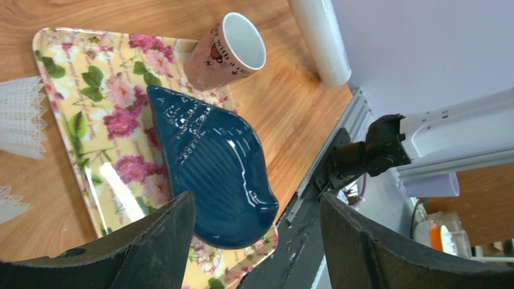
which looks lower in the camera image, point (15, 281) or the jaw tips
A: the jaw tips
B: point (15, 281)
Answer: B: point (15, 281)
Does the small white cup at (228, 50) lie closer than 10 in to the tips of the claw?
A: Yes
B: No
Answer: A: Yes
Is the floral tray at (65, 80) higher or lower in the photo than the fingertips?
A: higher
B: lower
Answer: A: higher
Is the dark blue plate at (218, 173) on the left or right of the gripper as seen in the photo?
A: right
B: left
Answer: B: left
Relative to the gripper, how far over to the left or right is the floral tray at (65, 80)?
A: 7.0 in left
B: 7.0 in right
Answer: A: 7.0 in left
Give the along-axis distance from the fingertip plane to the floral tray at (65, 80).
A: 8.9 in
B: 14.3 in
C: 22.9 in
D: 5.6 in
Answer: D: 5.6 in
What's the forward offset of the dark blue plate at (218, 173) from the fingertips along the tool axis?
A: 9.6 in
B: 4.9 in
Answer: B: 4.9 in
